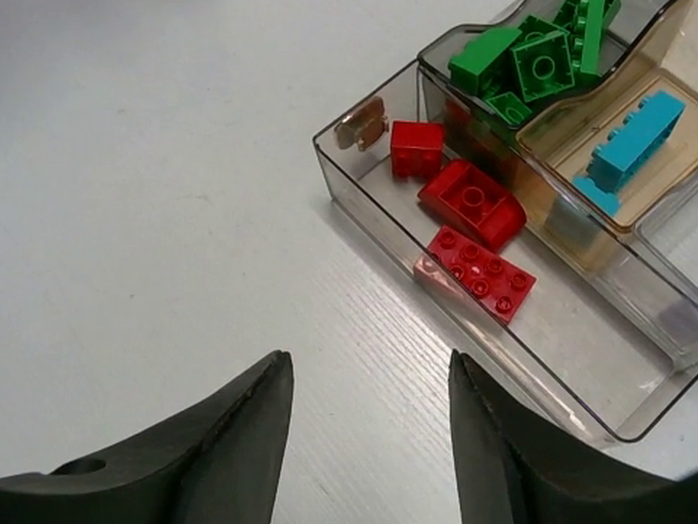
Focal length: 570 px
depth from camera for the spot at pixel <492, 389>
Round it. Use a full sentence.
The camera depth at the spot at pixel <492, 389> is 4 inches.
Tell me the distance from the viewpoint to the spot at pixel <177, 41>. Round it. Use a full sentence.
Judging by eye, the spot at pixel <177, 41> is 18 inches from the camera.
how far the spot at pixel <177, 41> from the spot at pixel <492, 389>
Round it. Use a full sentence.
The estimated distance from the spot at pixel <492, 389> to the spot at pixel <177, 41> is 16 inches.
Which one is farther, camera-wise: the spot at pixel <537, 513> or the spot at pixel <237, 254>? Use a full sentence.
Between the spot at pixel <537, 513> and the spot at pixel <237, 254>, the greater distance from the camera belongs to the spot at pixel <237, 254>.
